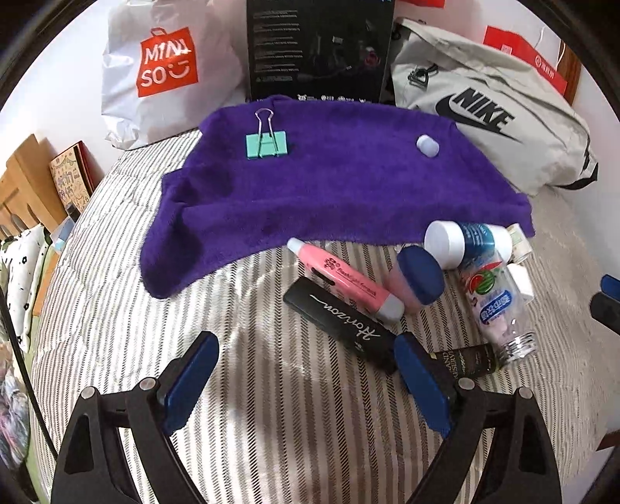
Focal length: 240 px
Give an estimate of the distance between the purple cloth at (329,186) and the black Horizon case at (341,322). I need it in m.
0.125 meters.
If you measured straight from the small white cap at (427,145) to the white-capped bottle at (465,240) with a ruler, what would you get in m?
0.165 meters.
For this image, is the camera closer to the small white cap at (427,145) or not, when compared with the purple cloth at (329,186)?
Nope.
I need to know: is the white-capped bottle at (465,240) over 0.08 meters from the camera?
Yep.
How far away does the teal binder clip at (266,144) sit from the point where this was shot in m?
0.219 meters.
